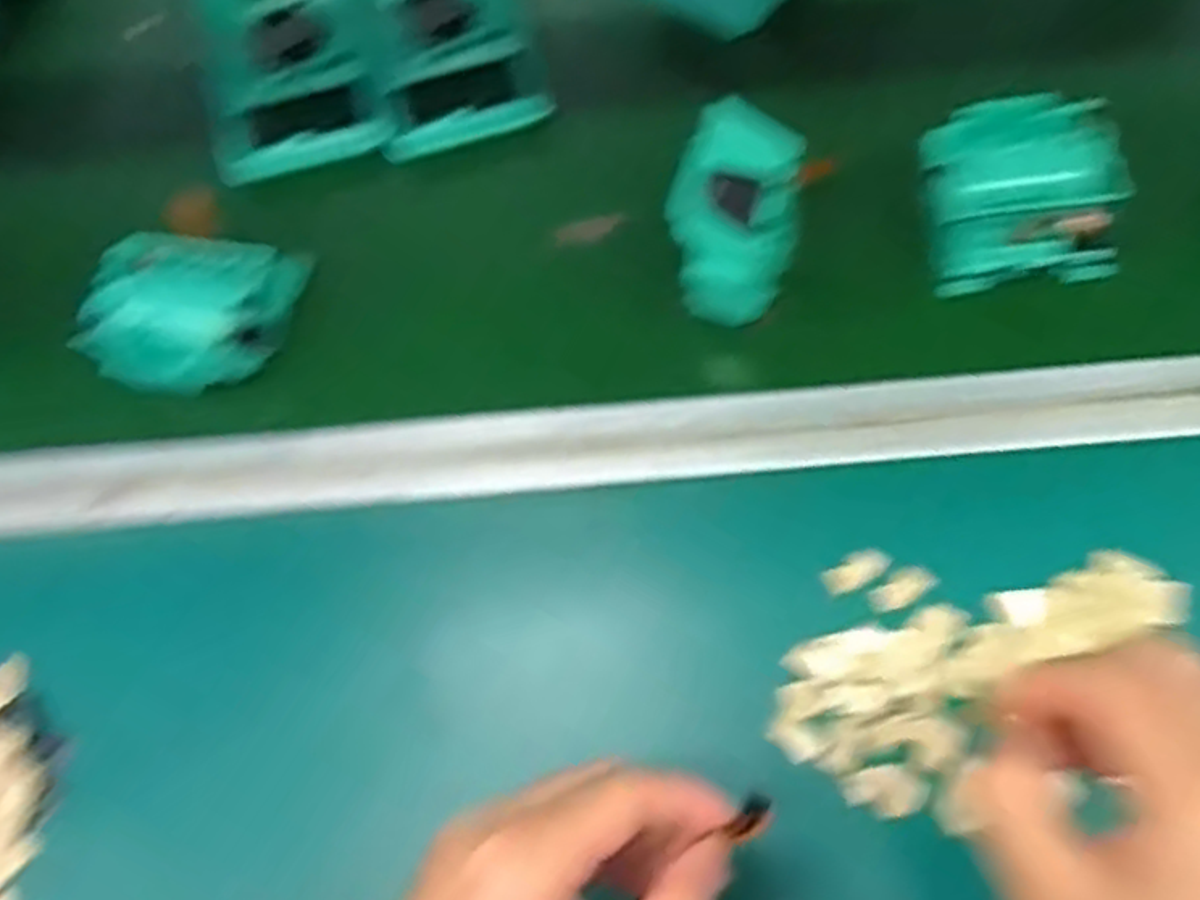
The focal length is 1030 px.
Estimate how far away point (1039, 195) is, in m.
0.46
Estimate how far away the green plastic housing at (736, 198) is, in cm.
46.3
